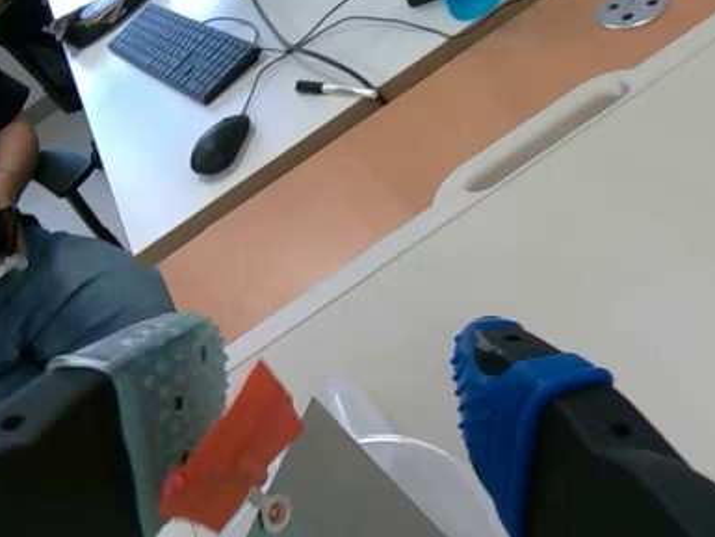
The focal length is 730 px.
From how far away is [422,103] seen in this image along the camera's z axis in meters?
0.853

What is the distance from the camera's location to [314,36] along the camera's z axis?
3.407 ft

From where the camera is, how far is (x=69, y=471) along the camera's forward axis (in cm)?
7.8

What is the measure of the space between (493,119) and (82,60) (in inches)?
35.21

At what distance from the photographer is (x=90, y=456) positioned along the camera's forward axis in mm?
82

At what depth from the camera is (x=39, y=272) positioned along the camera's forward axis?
3.972 ft

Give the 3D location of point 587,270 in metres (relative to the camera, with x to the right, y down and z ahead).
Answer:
(0.105, 0.001, 0.326)

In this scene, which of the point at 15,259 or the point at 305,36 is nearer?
the point at 305,36

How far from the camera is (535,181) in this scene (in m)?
0.374

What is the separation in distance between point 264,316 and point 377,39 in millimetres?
424

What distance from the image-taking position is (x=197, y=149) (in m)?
0.935

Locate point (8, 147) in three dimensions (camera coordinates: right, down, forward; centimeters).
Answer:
(-59.6, -20.5, 129.9)

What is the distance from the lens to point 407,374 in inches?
13.09

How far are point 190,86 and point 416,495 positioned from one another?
97.0cm

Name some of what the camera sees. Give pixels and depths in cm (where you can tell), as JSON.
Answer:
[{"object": "keyboard", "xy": [184, 52], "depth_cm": 116.3}, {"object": "beaker", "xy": [416, 463]}]

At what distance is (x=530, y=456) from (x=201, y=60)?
111.2cm

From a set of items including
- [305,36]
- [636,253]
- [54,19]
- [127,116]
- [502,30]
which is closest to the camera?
[636,253]

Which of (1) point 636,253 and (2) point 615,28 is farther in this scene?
(2) point 615,28
